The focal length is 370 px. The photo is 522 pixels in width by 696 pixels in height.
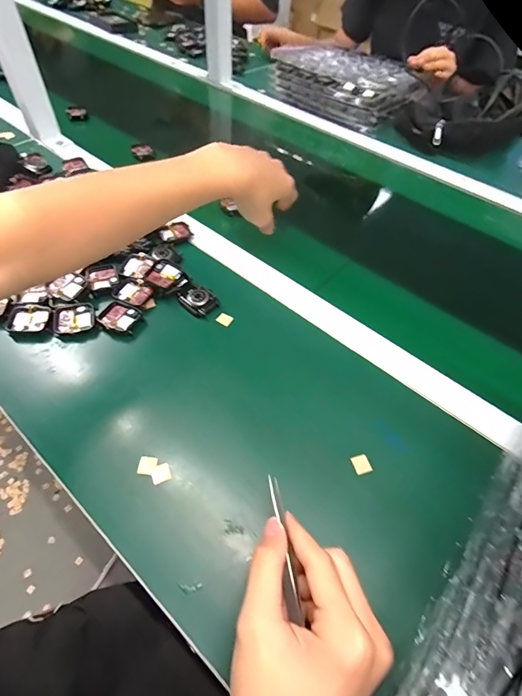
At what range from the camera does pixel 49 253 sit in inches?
11.67

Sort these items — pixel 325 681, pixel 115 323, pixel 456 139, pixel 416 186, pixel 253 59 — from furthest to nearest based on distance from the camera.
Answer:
pixel 253 59 → pixel 416 186 → pixel 456 139 → pixel 115 323 → pixel 325 681

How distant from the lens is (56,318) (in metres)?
0.416

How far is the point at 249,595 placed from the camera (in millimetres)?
229

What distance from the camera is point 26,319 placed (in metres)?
0.415

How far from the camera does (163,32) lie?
108.2cm

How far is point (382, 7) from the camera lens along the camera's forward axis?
1026mm

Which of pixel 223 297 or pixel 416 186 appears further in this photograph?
pixel 416 186

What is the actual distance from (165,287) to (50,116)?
449 millimetres

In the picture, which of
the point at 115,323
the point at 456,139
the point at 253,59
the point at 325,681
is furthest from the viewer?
the point at 253,59

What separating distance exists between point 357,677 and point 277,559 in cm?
7.1

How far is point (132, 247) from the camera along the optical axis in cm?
48.1

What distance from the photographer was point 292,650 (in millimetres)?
207

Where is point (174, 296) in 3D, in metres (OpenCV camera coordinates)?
(-0.104, -0.062, 0.446)

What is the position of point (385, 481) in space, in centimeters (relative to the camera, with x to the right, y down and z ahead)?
(12.4, 13.3, 36.8)

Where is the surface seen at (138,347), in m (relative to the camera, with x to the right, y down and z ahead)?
(-0.142, -0.001, 0.429)

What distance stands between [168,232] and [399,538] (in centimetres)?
45.7

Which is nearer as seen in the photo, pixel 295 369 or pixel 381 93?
pixel 295 369

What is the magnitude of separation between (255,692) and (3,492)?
107.6 centimetres

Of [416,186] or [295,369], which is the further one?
[416,186]

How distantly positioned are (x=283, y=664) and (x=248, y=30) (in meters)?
1.856

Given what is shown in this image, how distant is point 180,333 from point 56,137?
0.498 m

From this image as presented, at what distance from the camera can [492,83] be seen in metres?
0.745
